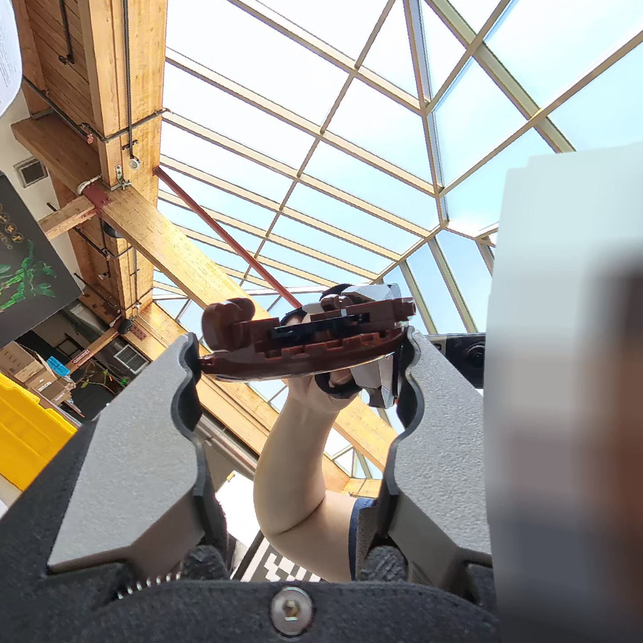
Of the two, the spot at column 202, row 31 and the spot at column 125, row 540, which is closest to the camera?
A) the spot at column 202, row 31
B) the spot at column 125, row 540
Answer: B
Quick one: the spot at column 97, row 156 or the spot at column 526, row 84, which is farther out from the camera?
A) the spot at column 526, row 84
B) the spot at column 97, row 156
Answer: B
From this vantage point, how far off is the spot at column 227, row 316?
A) 0.17 m
B) 0.10 m
Answer: B
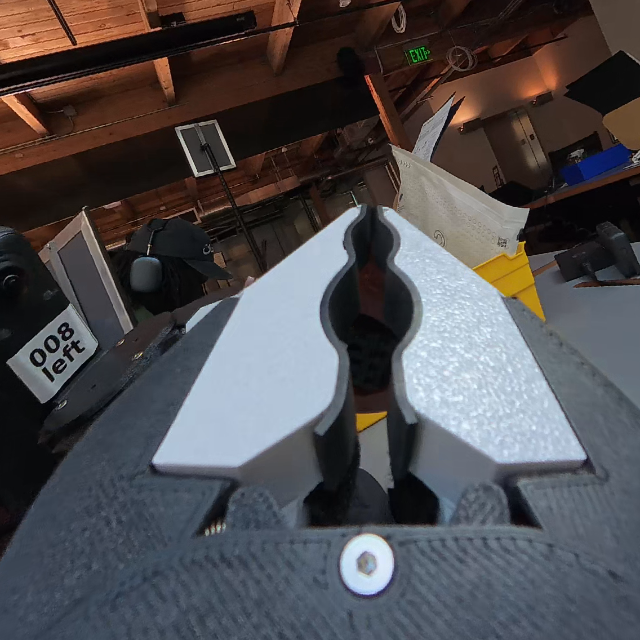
Of the two, the spot at column 632, row 239 and the spot at column 149, row 161, which is closest to the camera?
A) the spot at column 632, row 239
B) the spot at column 149, row 161
Answer: A
Quick one: the spot at column 389, row 354 or the spot at column 366, row 450, which is farther out from the camera?
A) the spot at column 389, row 354
B) the spot at column 366, row 450
Answer: B
From this vantage point, how far off is the spot at column 149, row 74?
A) 1.86 m
B) 4.64 m
C) 2.94 m
Answer: B
